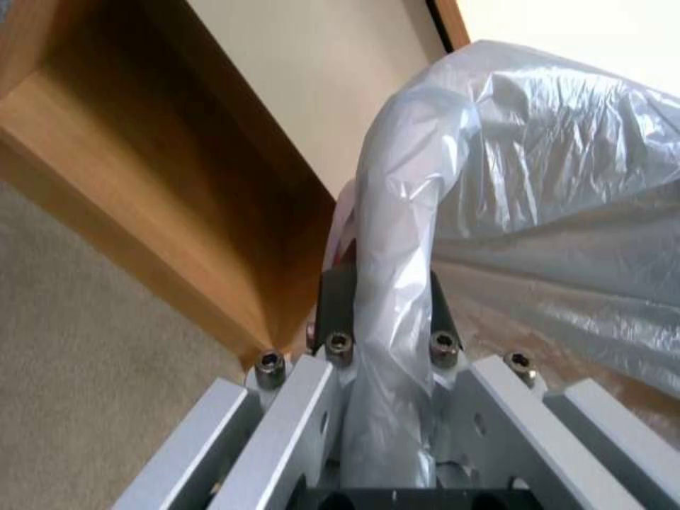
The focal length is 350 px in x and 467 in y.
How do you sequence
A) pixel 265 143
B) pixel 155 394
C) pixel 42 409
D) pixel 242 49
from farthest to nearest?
pixel 265 143 > pixel 155 394 > pixel 42 409 > pixel 242 49

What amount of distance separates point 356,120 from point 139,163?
0.293 metres

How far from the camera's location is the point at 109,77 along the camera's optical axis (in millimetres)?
435

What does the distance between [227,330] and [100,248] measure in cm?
17.5

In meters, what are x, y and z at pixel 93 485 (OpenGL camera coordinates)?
(-0.248, -0.173, -0.346)

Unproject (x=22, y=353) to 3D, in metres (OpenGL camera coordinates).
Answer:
(-0.308, -0.070, -0.333)

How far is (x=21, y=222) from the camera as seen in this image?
365 mm

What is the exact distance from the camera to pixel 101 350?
0.388 meters

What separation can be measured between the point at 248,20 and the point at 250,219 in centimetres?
33.5

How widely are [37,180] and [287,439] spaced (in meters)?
0.429

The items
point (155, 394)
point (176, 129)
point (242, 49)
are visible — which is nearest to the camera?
point (242, 49)

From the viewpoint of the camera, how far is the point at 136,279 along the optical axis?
17.53 inches

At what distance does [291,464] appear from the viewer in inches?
2.69

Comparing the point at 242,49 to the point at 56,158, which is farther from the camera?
the point at 56,158

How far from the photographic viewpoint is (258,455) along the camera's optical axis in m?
0.067

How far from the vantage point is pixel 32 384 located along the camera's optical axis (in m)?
0.332

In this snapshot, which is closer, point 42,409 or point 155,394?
point 42,409

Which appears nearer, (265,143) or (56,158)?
(56,158)

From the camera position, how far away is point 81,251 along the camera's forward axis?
15.89 inches

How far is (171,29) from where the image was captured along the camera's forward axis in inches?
21.56

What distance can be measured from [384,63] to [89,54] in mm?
377

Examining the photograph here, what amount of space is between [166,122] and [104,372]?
0.265m

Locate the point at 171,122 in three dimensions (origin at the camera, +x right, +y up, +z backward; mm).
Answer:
(-246, 145, -500)
